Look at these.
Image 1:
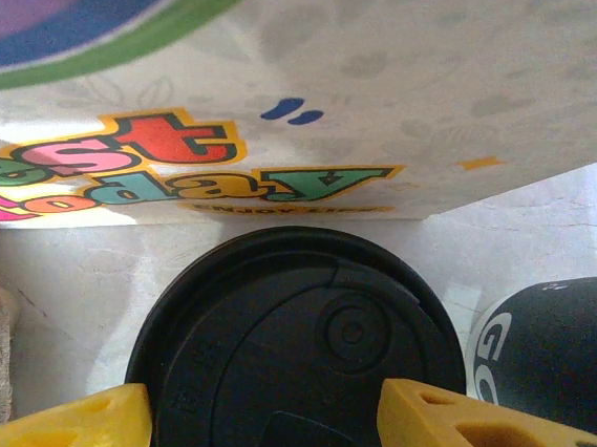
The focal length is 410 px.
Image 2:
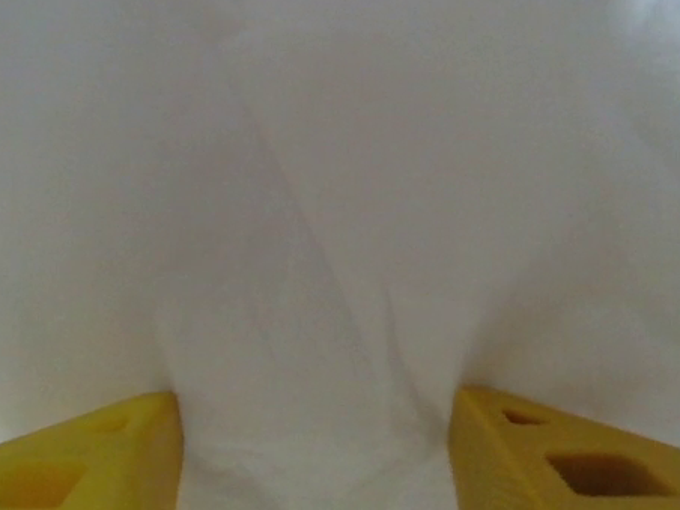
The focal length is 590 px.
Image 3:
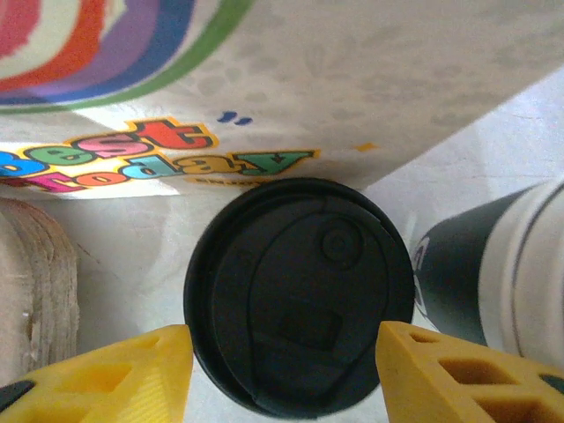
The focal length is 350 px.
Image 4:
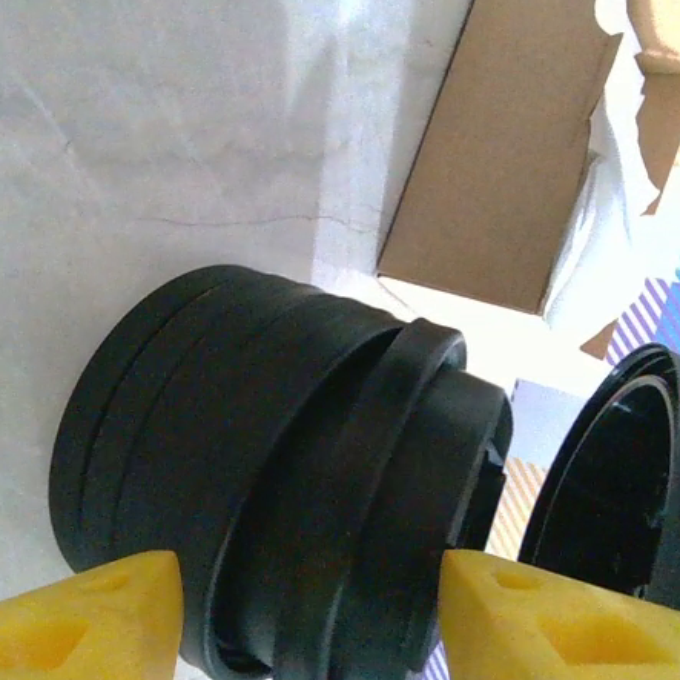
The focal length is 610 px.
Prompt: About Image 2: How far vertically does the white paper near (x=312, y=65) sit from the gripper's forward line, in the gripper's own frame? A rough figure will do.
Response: 0.05 meters up relative to the gripper axis.

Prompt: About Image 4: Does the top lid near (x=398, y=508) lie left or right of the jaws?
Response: That's right.

